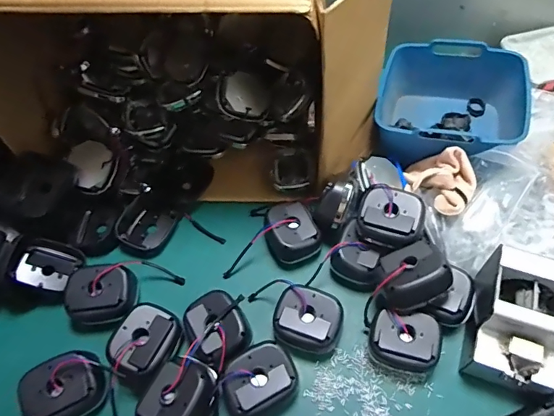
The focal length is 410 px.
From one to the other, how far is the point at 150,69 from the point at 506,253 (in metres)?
0.749

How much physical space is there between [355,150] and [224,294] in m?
0.409

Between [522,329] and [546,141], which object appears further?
[546,141]

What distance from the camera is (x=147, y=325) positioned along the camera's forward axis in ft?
2.332

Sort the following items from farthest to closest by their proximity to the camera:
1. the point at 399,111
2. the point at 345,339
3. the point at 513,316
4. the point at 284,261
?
the point at 399,111, the point at 284,261, the point at 345,339, the point at 513,316

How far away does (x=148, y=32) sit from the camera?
853 mm

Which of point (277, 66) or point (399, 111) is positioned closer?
point (277, 66)

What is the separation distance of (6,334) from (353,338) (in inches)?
25.58

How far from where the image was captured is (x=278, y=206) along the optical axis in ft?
2.642

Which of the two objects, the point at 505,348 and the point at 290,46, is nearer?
the point at 505,348

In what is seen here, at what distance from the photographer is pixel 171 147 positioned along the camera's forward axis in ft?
3.180

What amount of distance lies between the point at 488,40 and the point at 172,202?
85.5 cm

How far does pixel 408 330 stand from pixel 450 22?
75.5 centimetres

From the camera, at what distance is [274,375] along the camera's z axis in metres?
0.641

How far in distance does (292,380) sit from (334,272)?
215 millimetres

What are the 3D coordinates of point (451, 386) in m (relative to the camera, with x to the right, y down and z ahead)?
(0.286, 0.292, 0.660)

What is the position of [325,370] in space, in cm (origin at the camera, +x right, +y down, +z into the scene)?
(8.3, 27.5, 69.4)

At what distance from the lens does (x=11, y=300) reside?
81.0 centimetres

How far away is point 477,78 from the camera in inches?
36.53

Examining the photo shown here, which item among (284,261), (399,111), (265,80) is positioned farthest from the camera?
(399,111)

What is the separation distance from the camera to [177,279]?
81.5 cm

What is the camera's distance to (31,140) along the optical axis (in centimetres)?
101.1

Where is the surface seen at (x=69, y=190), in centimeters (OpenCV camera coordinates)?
(-41.6, -3.4, 86.2)
